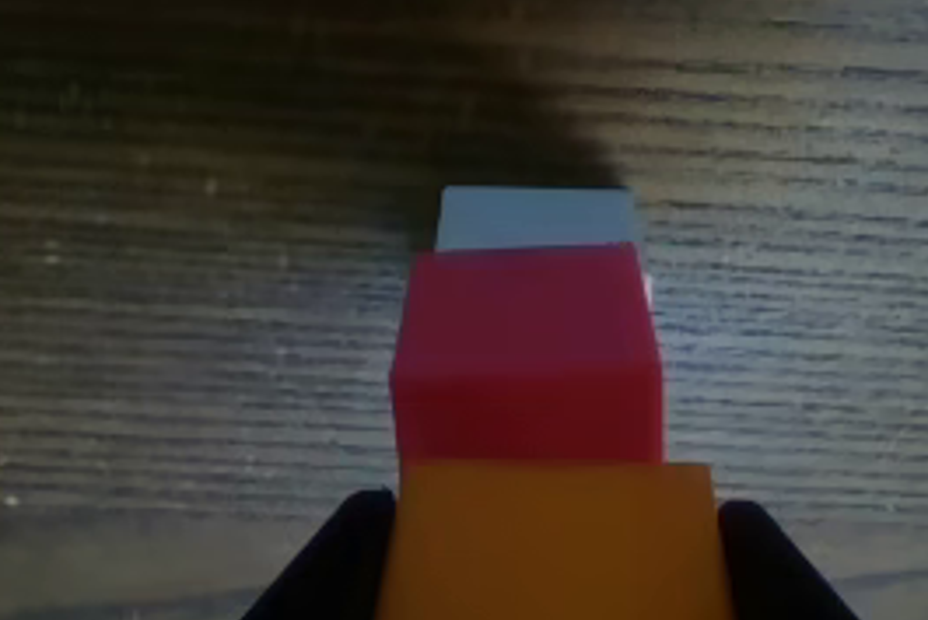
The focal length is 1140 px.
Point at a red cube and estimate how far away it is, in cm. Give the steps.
Position in the image: (530, 376)
Edge pixels: (395, 359), (654, 352)
Size in the image = sqrt((654 - 395)^2 + (359 - 352)^2) = 259 px
Actual size ≈ 2.4 cm
Depth = focal length * actual size / size in the image = 1140 * 2.4 / 259 = 10.6 cm
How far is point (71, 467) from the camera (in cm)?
16.7
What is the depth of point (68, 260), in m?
0.157
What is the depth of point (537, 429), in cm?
10.6
